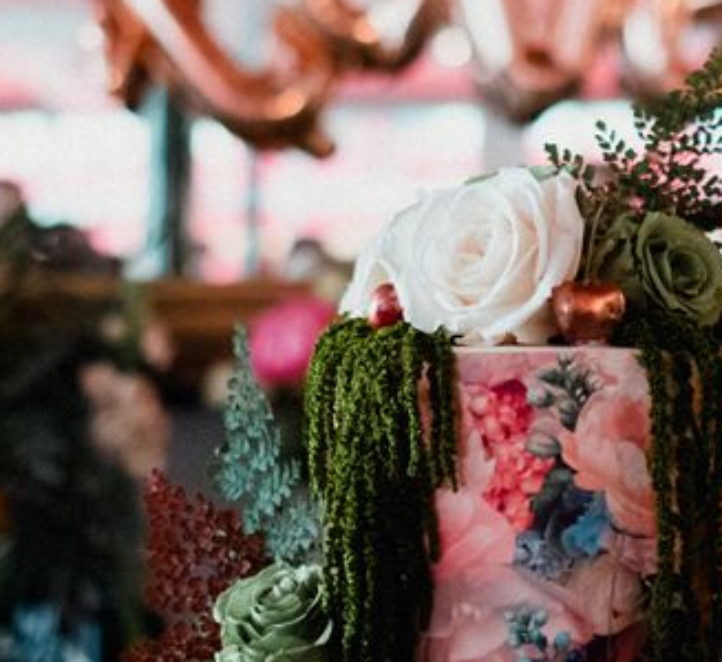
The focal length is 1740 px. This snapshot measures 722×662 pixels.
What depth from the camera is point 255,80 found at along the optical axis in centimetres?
209

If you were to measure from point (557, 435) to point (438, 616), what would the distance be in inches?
4.1

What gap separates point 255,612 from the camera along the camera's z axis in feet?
2.87

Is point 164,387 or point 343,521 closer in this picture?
point 343,521

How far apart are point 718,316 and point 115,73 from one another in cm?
132

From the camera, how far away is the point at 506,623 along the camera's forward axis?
830 millimetres

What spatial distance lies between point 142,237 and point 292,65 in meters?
0.28

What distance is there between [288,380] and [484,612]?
107 centimetres

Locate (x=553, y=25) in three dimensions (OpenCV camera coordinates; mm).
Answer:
(235, -374, 2105)

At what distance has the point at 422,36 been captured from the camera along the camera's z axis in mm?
2093

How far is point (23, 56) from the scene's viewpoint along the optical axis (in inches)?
82.0

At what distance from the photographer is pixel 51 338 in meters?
1.99

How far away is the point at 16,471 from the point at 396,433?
118 cm

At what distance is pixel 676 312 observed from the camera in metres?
0.87

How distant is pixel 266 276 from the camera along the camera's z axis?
2.12 metres

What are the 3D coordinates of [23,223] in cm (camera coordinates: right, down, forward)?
(-39, -12, 203)

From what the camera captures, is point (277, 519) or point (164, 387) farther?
point (164, 387)

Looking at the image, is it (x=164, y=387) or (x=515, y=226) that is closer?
(x=515, y=226)

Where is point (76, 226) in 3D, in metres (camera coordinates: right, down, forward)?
(-0.34, -0.13, 2.10)

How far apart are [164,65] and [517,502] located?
1361 millimetres

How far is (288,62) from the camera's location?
2107 mm
